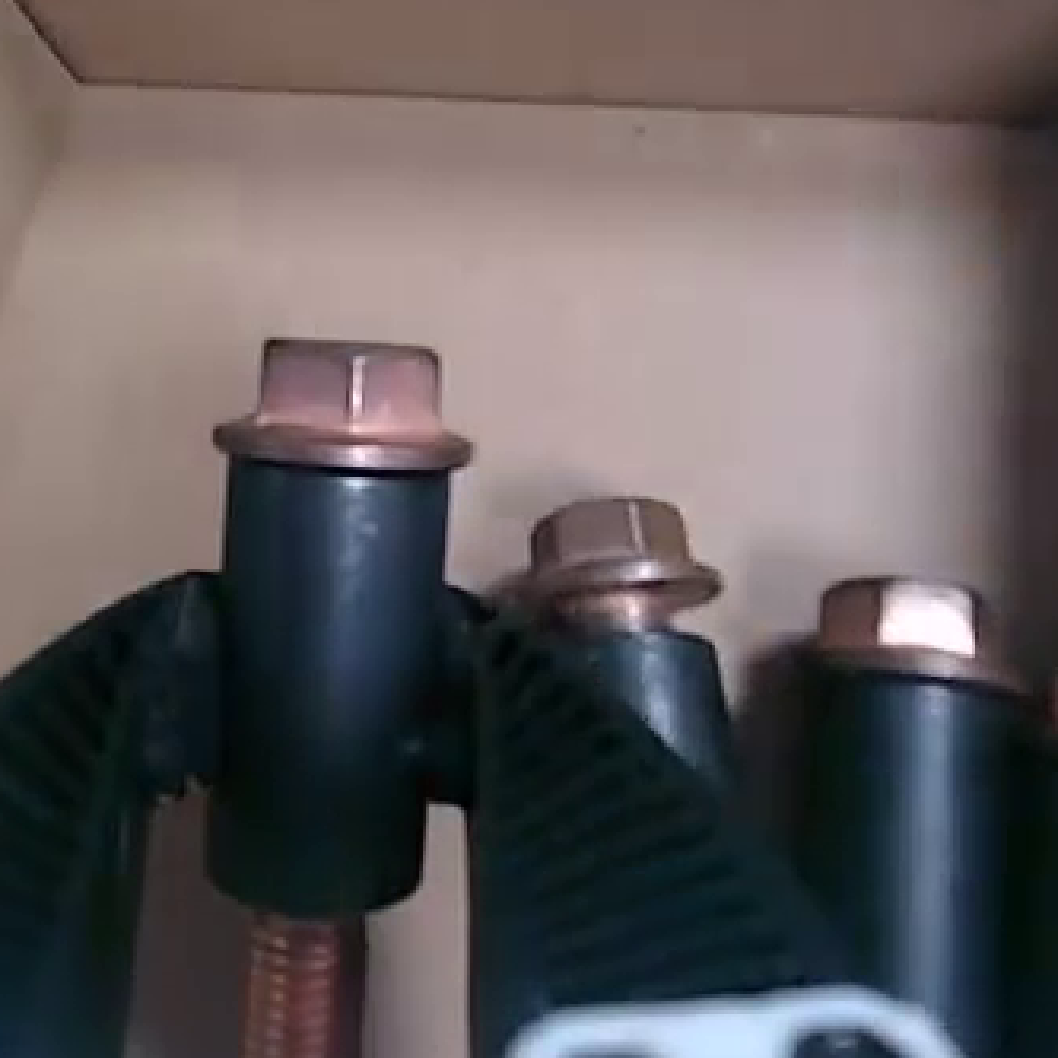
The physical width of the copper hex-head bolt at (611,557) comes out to 19 mm.
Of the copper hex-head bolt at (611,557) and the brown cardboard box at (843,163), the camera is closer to the copper hex-head bolt.
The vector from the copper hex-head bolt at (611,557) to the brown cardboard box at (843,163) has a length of 64 mm.
